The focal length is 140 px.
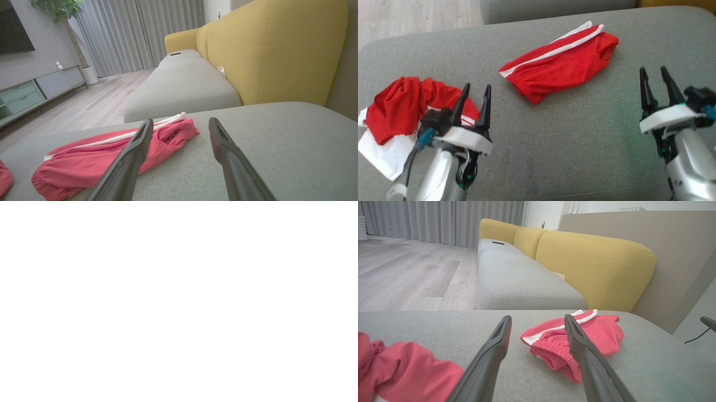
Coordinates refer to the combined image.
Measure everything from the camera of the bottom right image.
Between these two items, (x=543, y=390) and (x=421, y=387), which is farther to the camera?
(x=543, y=390)

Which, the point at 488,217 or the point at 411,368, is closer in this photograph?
the point at 411,368

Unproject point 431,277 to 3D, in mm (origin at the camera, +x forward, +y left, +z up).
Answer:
(1334, 1058, 305)

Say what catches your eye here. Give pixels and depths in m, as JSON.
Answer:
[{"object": "yellow backrest", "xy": [596, 265], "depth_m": 0.781}, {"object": "shorts", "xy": [601, 332], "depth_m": 0.340}]

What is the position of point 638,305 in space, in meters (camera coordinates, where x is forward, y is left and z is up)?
(0.851, -0.641, 0.012)

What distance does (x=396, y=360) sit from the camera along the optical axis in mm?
132

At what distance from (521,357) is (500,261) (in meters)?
0.849

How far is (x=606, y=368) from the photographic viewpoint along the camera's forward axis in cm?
6.3

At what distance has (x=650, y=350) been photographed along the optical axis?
0.366m

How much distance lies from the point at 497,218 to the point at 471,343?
11.821 feet

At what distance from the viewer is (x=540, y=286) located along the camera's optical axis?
27.84 inches

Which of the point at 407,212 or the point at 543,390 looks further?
the point at 407,212

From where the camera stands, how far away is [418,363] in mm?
146

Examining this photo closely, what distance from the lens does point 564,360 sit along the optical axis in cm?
21.0

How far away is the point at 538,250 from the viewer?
1550 mm

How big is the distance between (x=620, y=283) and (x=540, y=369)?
26.50 inches

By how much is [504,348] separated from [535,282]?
0.672 metres

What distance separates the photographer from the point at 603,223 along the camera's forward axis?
111.4cm
